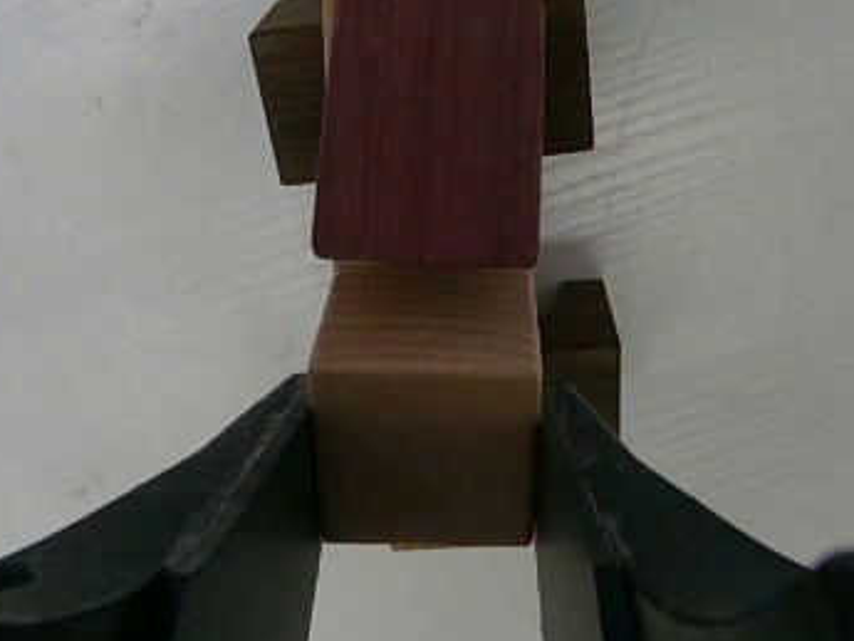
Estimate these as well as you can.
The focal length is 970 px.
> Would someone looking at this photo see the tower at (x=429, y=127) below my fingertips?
no
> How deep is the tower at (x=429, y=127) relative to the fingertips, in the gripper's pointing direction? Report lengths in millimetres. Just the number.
17
